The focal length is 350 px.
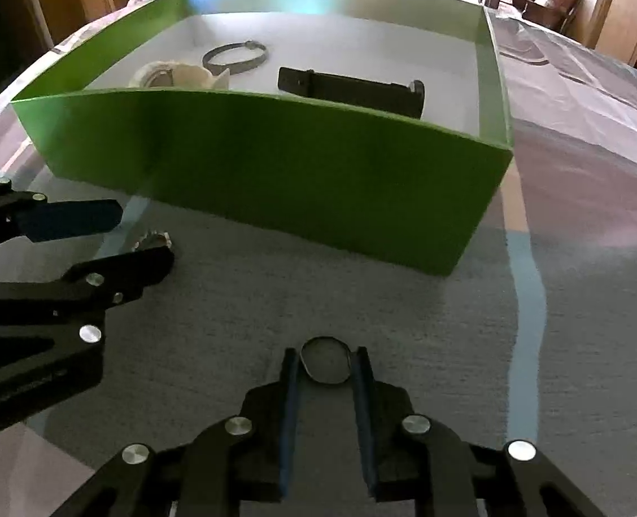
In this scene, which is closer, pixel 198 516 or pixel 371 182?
pixel 198 516

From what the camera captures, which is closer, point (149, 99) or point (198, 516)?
point (198, 516)

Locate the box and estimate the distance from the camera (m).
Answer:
(288, 175), 0.128 m

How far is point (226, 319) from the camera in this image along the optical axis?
0.458 ft

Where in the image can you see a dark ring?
[327, 360]

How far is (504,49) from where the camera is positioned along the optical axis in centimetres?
30.8

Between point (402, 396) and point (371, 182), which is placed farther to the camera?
point (371, 182)

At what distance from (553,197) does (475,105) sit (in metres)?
0.08

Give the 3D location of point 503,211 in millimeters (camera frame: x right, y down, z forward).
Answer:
(101, -26, 171)

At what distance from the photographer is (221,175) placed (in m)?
0.14

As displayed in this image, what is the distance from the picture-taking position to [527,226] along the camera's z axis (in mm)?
166

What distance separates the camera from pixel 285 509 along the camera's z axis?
0.323 ft

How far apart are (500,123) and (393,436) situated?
0.343ft

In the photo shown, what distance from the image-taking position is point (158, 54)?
0.849ft

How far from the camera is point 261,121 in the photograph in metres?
0.11

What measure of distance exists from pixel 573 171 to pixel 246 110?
0.22 metres

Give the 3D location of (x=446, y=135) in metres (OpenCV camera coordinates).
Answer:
(0.037, -0.036, 0.091)

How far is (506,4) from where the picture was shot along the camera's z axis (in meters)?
1.78

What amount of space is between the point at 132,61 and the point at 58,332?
0.26 metres
